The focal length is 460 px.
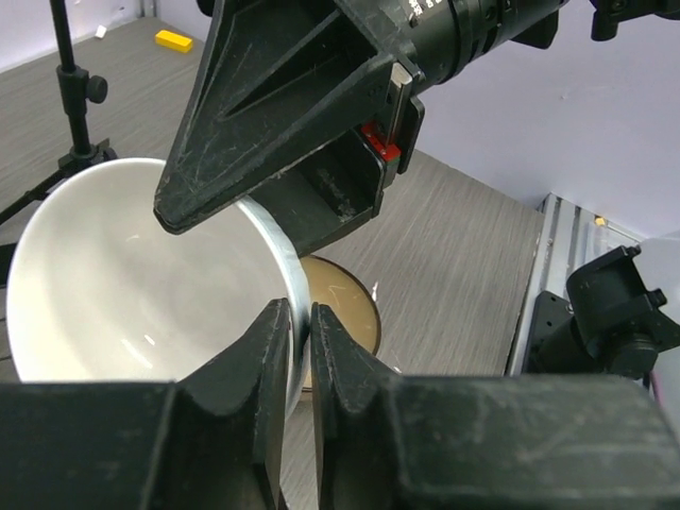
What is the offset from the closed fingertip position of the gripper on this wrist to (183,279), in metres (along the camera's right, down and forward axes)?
(-0.047, -0.009, 0.026)

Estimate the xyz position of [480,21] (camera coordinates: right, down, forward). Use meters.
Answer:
(0.058, -0.097, 0.194)

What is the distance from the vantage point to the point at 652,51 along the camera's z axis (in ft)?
1.78

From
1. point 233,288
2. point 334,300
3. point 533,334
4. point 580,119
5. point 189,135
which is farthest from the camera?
point 580,119

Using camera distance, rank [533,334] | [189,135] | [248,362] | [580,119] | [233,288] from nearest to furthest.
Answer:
[248,362]
[189,135]
[233,288]
[533,334]
[580,119]

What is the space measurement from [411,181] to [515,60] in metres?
0.20

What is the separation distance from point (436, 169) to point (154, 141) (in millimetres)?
387

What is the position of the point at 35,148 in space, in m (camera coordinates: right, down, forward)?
(-0.346, -0.121, 0.493)

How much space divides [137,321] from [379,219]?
16.46 inches

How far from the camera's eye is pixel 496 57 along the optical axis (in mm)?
606

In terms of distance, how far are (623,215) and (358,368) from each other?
0.71 meters

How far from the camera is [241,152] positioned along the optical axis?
138 millimetres

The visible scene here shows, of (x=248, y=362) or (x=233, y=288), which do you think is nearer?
(x=248, y=362)

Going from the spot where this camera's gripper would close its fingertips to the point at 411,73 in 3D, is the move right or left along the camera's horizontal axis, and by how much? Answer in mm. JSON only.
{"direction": "right", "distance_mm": 39}

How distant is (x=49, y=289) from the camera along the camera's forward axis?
0.17 meters

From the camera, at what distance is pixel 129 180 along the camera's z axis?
159mm

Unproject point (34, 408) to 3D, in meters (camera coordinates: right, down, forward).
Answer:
(-0.022, 0.011, 0.032)

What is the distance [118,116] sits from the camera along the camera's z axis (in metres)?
0.56

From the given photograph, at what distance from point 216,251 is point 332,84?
72 millimetres

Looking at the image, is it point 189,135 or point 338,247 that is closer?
point 189,135

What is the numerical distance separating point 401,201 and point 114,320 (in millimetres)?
468

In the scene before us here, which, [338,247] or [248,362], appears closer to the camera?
[248,362]

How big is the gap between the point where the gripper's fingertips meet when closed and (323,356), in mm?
52

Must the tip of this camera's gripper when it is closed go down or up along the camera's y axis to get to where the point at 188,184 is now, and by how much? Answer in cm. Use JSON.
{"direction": "up", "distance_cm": 4.0}

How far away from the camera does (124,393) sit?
1.29 inches

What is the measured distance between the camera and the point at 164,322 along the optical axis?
0.18 m

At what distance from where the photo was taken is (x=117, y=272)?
0.577 ft
